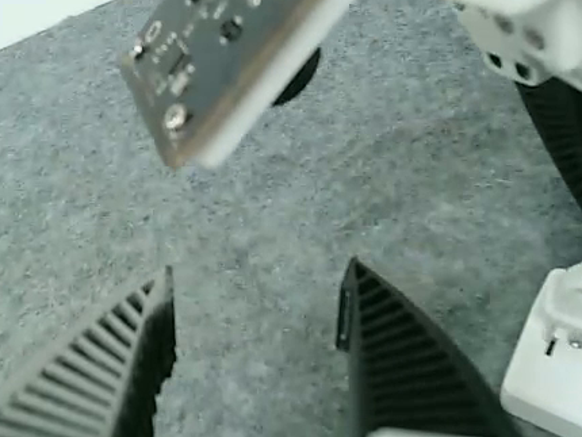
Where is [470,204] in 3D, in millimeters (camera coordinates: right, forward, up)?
(75, 266, 6)

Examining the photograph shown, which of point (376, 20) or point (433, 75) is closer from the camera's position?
point (433, 75)

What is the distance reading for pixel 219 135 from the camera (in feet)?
0.277

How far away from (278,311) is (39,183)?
0.162 metres

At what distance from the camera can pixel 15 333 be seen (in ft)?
0.877

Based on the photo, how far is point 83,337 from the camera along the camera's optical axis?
99 millimetres

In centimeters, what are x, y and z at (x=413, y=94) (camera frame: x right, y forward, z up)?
(6.2, 31.5, 6.4)

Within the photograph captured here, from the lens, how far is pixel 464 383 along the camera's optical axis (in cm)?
9.2

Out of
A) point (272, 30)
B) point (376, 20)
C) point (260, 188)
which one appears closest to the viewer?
point (272, 30)

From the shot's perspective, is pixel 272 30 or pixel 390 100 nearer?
pixel 272 30

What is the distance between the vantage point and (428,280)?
247mm

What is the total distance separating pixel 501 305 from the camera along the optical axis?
23.7 cm

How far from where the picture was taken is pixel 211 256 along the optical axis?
274mm

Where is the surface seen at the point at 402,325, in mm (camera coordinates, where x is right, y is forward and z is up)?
(19, 106, -18)

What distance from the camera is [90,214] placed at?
0.998ft

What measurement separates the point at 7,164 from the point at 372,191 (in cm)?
21.1

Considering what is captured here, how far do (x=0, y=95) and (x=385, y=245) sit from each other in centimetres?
27.8

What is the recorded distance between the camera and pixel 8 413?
3.24 inches

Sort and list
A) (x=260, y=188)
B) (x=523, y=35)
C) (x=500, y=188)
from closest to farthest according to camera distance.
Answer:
(x=523, y=35), (x=500, y=188), (x=260, y=188)

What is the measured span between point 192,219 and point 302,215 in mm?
53

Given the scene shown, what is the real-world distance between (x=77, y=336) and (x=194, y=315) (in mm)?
159

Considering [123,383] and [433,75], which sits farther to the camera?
[433,75]

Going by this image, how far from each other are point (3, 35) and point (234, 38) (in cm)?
40.5
